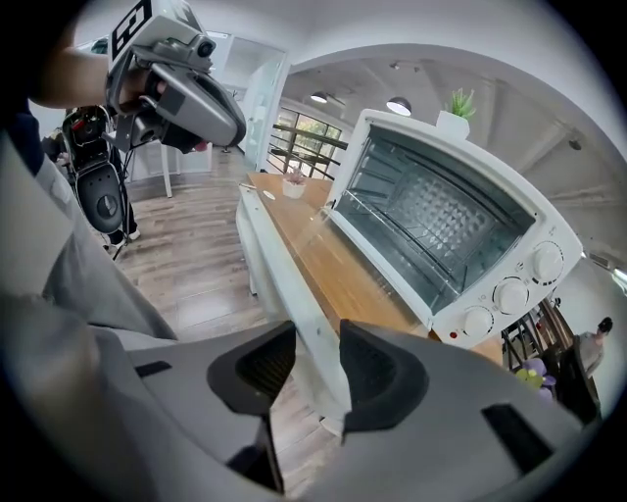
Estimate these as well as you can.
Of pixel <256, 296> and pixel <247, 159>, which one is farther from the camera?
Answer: pixel <247, 159>
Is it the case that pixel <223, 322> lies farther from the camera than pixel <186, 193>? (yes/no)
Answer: no
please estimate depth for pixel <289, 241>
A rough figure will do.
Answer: 11 in
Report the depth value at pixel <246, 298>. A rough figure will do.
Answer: 35 in
